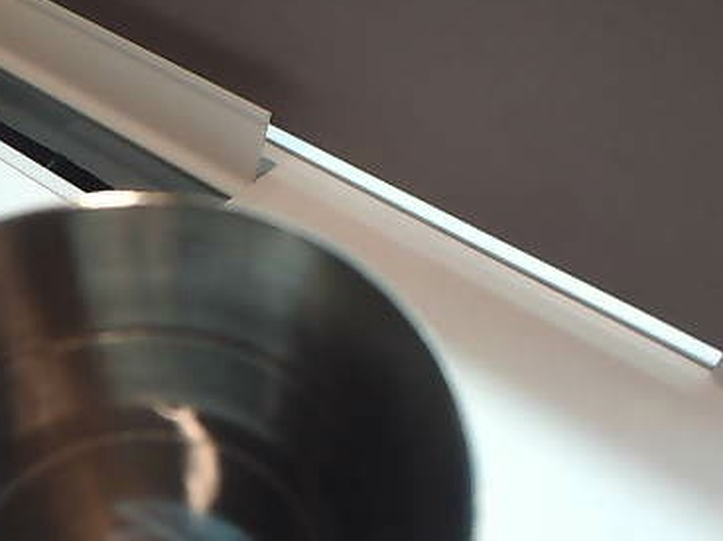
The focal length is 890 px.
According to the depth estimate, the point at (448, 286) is 56.9 cm from the camera.
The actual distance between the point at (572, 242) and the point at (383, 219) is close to 12.8 cm.
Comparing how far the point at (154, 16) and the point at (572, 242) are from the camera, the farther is the point at (154, 16).
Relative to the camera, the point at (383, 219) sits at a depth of 60.9 cm.
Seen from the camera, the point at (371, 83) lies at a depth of 55.8 cm.
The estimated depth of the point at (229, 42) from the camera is 60.1 cm.
